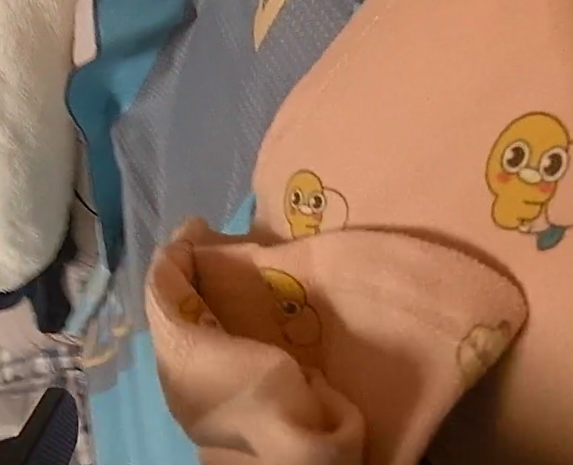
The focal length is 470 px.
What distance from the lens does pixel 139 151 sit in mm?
340

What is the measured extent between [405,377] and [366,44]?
8.3cm

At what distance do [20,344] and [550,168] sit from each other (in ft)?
3.23

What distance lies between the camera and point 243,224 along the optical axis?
8.38 inches

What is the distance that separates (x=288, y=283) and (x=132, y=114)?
0.27 metres

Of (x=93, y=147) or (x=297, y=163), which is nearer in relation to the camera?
(x=297, y=163)

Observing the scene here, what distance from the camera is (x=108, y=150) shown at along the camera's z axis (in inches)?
14.35

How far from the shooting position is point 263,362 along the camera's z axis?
0.305 ft

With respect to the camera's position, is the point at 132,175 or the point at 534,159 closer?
the point at 534,159

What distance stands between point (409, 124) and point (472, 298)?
0.140 ft

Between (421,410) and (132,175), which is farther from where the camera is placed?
(132,175)

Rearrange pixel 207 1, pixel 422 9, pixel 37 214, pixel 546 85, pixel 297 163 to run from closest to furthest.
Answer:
pixel 546 85 < pixel 422 9 < pixel 297 163 < pixel 207 1 < pixel 37 214

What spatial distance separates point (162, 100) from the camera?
0.32 m

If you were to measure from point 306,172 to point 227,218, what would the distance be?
0.10 m

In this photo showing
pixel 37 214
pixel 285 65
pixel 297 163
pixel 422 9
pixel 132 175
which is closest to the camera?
pixel 422 9

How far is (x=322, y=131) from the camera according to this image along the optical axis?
5.00 inches

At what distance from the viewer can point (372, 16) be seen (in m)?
0.11

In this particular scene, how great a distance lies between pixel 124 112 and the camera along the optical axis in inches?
13.50

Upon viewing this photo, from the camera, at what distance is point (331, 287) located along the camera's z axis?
0.365 ft

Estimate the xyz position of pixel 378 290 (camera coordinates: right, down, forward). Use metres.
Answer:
(0.021, 0.013, 0.101)

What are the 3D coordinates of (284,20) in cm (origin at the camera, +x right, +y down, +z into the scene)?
(0.2, -8.7, 17.6)

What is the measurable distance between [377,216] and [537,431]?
62mm

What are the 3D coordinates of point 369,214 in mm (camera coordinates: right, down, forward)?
(21, -5, 114)
